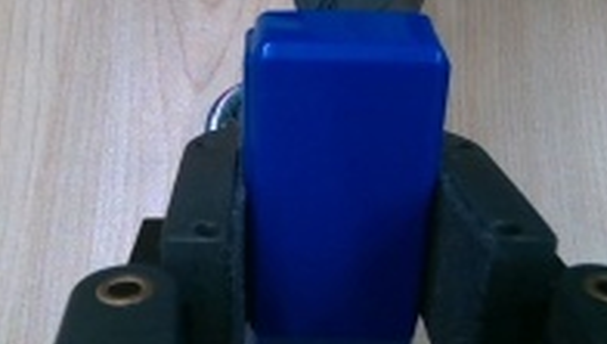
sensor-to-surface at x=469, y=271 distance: 3 in.
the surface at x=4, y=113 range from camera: 8 in.
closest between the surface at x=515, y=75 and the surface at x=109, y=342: The surface at x=109, y=342.
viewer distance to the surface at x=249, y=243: 3 in.
